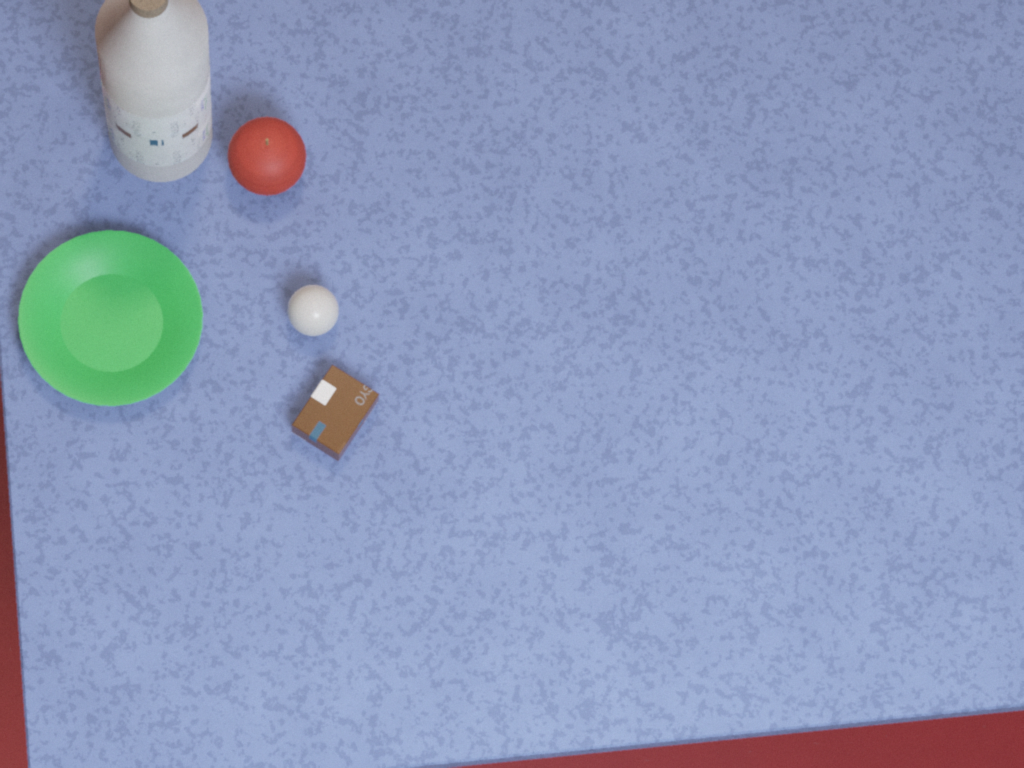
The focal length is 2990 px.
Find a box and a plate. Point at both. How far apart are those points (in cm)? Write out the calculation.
Box: at (335, 412), depth: about 247.9 cm
Plate: at (110, 318), depth: about 250.7 cm
Difference across the image: about 20.6 cm
Depth difference = 250.7 - 247.9 = 2.8 cm
Total distance = sqrt(difference across the image^2 + depth difference^2) = sqrt(20.6^2 + 2.8^2) = 20.8 cm
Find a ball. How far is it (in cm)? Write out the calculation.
Pixel: (313, 310)
Edge pixels: (288, 310), (338, 310)
Span in the image = 338 - 288 = 50 px
Physical span: about 4.2 cm
Depth = focal length * physical span / span in the image = 2990 * 4.2 / 50 = 251.2 cm
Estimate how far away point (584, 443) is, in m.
2.516
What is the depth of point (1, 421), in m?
3.355
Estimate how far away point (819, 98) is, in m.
2.616
